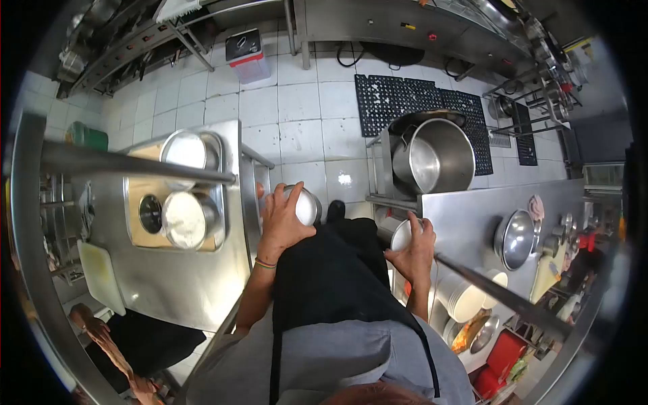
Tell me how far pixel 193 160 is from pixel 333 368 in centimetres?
49.6

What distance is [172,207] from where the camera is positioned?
0.454m

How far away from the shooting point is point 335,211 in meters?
1.356

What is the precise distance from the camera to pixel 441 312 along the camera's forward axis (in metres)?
0.562

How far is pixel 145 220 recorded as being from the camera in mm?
483

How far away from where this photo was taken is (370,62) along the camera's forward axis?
130.8 centimetres

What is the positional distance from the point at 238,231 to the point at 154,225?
30.2 cm

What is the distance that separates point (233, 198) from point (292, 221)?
0.226 metres

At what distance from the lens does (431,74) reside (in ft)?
4.371

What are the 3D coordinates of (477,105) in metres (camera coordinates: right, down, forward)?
(1.414, -0.808, 1.360)

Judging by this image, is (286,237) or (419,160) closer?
(286,237)

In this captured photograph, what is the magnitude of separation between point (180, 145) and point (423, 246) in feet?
2.068

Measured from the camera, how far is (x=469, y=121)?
4.464ft

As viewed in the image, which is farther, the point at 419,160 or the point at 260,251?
the point at 419,160

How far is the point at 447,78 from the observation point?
133.0 centimetres

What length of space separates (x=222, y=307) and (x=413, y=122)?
100.9cm

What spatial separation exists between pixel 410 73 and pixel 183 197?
1676mm

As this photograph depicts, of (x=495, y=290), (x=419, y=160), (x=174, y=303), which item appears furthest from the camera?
(x=419, y=160)

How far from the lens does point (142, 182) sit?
465 millimetres

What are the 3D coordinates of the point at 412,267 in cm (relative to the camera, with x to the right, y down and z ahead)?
(19.6, 15.4, 39.8)

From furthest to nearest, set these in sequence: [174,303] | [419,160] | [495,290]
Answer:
[419,160] > [174,303] > [495,290]

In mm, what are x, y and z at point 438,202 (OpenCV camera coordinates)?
(353, 23, 557)
